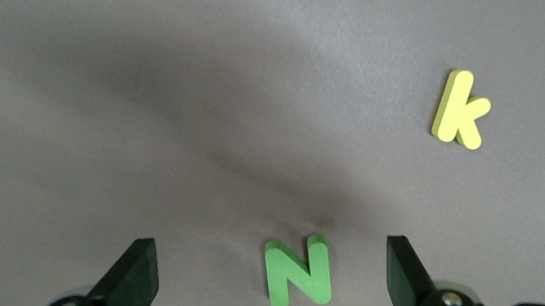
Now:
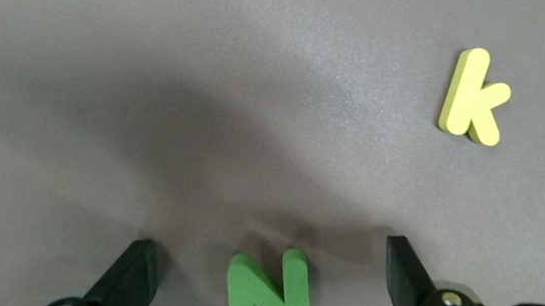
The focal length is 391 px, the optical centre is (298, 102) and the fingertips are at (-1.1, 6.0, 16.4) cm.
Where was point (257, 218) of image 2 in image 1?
[284, 211]
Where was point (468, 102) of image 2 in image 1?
[456, 115]
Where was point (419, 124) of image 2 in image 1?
[415, 131]
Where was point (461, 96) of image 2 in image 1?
[450, 110]
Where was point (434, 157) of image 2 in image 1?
[428, 158]
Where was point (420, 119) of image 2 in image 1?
[416, 127]
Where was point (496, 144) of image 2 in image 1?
[478, 147]
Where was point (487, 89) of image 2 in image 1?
[471, 103]
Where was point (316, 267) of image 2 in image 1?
[334, 247]
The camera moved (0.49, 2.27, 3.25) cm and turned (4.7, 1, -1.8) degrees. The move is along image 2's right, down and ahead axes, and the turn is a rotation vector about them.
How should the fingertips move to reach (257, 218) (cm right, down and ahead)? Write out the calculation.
In image 1: (284, 211)
Lens distortion: small
With the camera's turn undone = (284, 211) rotated by (-4.7, -1, 1.8) degrees = (273, 246)
Shift in y = 246 - 218 = 28 px
Pixels from centre = 246 - 102 = 144 px
Depth = (focal length * move down - pixels from centre * move ahead) / shift = (391 * 2.27 - 144 * 3.25) / 28 = (887.57 - 468) / 28 = 419.57 / 28 = 15.0 cm
Right of the camera = (x - centre x) * depth / focal length = (257 - 298) * 15.0 / 391 = -1.6 cm
Down from the camera = (y - centre y) * depth / focal length = (218 - 102) * 15.0 / 391 = 4.5 cm
Offset = (right, down, depth) - fingertips = (-1.6, 4.5, 15.0) - (-1.1, 6.0, 16.4) = (-0.5, -1.5, -1.4) cm
Between the fingers? maybe
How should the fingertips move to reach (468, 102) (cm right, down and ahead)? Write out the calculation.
In image 1: (456, 115)
Lens distortion: small
With the camera's turn undone = (456, 115) rotated by (-4.7, -1, 1.8) degrees = (448, 152)
Shift in y = 152 - 102 = 50 px
Pixels from centre = 152 - 102 = 50 px
Depth = (focal length * move down - pixels from centre * move ahead) / shift = (391 * 2.27 - 50 * 3.25) / 50 = (887.57 - 162.5) / 50 = 725.07 / 50 = 14.5 cm
Right of the camera = (x - centre x) * depth / focal length = (468 - 298) * 14.5 / 391 = 6.3 cm
Down from the camera = (y - centre y) * depth / focal length = (102 - 102) * 14.5 / 391 = 0.0 cm
Offset = (right, down, depth) - fingertips = (6.3, 0.0, 14.5) - (-1.1, 6.0, 16.4) = (7.4, -6.0, -1.9) cm
Between the fingers? no
